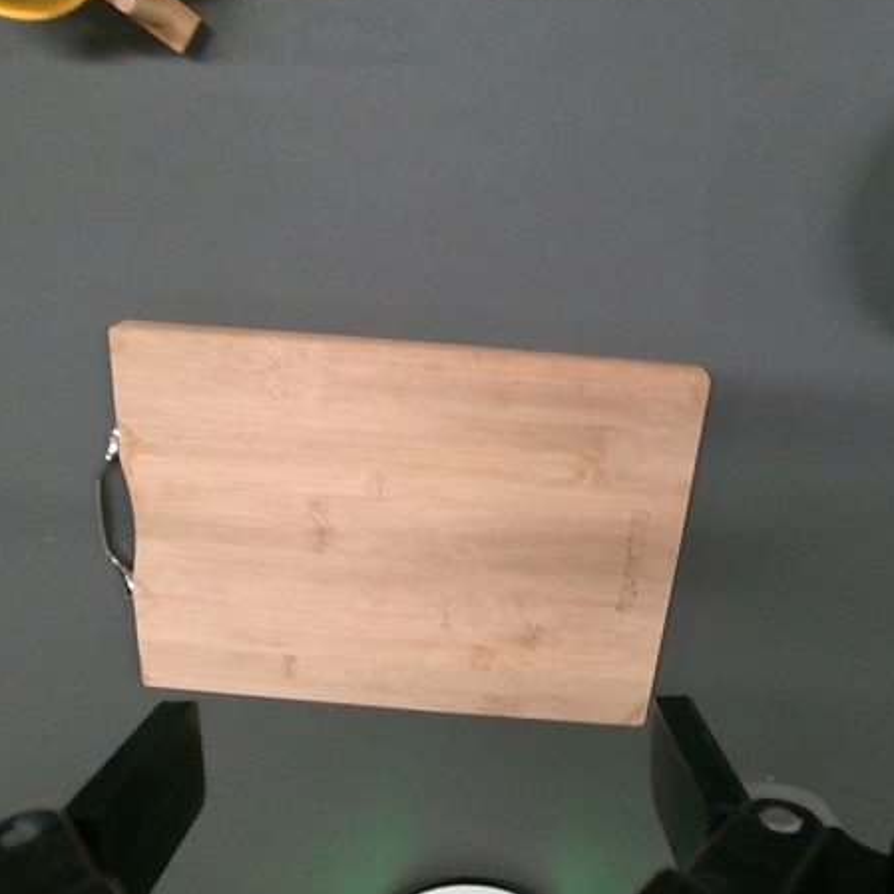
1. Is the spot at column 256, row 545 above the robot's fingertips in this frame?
Yes.
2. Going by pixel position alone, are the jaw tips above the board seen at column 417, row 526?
No.
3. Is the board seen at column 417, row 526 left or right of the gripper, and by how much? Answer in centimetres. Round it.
Left 3 centimetres.
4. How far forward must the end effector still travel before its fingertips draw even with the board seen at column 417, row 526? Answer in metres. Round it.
0.29 metres.
